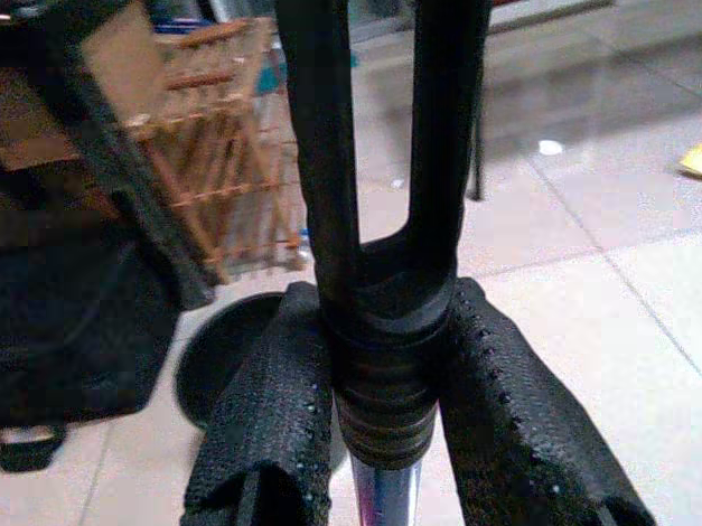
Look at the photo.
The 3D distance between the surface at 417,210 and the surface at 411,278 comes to 1.2 centimeters.
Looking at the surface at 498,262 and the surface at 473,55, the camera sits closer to the surface at 473,55.
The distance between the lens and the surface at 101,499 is 79.3 centimeters.
